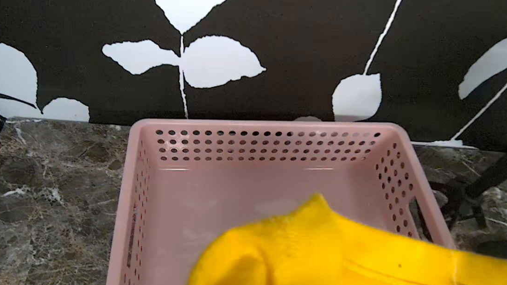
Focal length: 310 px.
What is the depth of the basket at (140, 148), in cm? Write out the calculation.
Real size ≈ 36.8 cm
Opposite edges: (108, 272), (406, 133)
Apparent size = √((406 − 108)² + (272 − 133)²) = 329 px
Distance from the camera = focal length × real size ÷ apparent size = 310 × 36.8 ÷ 329 = 34.7 cm
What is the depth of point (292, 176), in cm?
44.9
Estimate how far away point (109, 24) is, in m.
0.349
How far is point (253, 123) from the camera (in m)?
0.389
